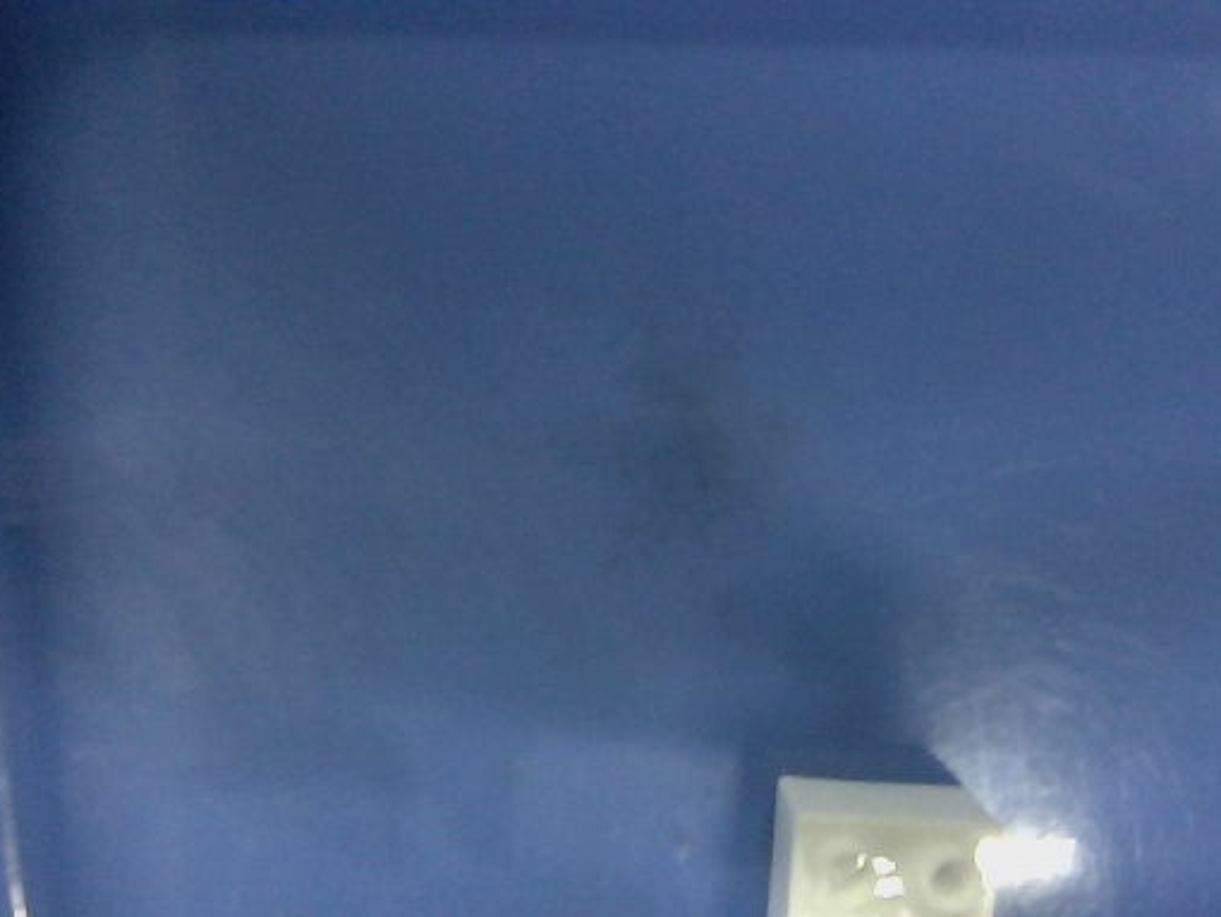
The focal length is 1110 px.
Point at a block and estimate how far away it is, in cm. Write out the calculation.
Location: (879, 908)
Endpoints: (768, 892), (993, 906)
Apparent size = sqrt((993 - 768)^2 + (906 - 892)^2) = 225 px
True size: about 3.6 cm
Distance = focal length * true size / apparent size = 1110 * 3.6 / 225 = 17.8 cm
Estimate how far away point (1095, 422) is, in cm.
18.7
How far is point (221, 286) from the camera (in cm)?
17.5
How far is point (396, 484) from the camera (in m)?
0.18
